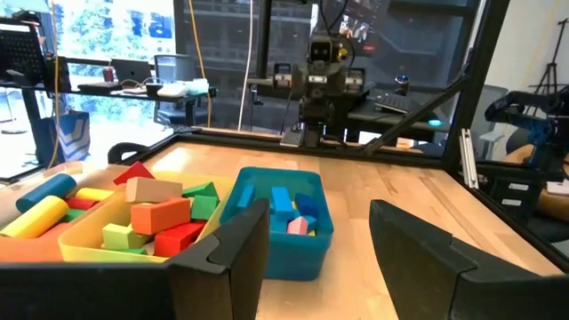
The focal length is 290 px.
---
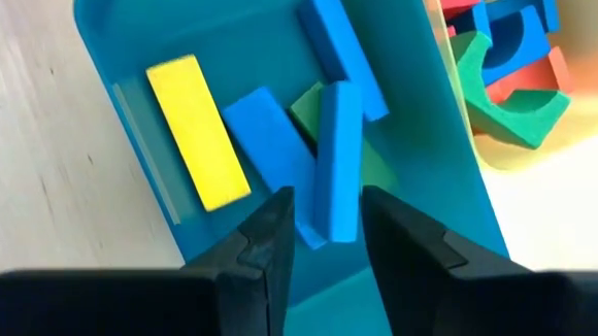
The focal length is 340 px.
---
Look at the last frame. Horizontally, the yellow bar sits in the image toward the left.
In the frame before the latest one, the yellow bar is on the left.
